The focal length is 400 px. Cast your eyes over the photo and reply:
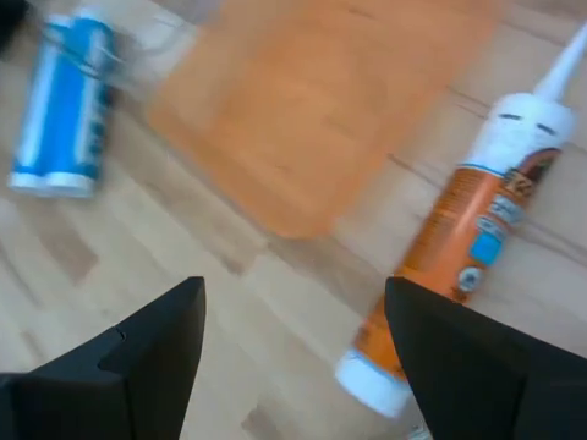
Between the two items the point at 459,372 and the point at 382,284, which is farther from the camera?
the point at 382,284

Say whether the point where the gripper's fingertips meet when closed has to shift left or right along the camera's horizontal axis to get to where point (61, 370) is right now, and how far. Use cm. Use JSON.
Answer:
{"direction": "left", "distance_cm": 3.4}

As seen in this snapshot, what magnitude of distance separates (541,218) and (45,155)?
445 mm

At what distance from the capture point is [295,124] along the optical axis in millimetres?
349

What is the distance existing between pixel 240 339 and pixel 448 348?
10.90 inches

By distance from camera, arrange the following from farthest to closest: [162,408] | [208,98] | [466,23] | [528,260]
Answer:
[208,98], [466,23], [528,260], [162,408]

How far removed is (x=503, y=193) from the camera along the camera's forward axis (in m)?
0.25

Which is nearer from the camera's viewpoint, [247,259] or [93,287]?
[247,259]

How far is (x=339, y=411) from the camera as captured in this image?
297mm

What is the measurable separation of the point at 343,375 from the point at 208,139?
24.3 centimetres

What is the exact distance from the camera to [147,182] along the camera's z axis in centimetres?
39.9

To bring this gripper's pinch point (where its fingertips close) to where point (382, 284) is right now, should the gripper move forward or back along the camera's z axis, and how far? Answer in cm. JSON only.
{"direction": "forward", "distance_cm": 19.1}

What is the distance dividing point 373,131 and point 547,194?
0.13 meters

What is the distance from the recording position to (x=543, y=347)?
0.224ft

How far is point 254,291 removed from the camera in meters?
0.34

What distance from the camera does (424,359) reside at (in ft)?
0.28

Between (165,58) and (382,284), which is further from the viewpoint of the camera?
(165,58)

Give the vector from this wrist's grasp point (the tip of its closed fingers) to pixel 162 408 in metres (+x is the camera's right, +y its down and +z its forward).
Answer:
(-0.024, 0.017, -0.040)

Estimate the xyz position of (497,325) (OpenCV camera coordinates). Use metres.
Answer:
(0.038, 0.020, 0.077)

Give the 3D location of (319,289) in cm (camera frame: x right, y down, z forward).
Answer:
(2.0, 5.5, 31.9)

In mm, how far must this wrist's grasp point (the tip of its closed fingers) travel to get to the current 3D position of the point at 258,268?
233

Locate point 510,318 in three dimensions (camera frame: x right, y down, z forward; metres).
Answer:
(0.141, 0.064, 0.271)

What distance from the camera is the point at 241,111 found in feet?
1.22

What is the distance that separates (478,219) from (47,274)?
1.440ft

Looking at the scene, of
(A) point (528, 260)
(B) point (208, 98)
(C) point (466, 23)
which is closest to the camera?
(A) point (528, 260)

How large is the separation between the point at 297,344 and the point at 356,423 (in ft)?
0.23

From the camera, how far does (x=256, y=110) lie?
14.38 inches
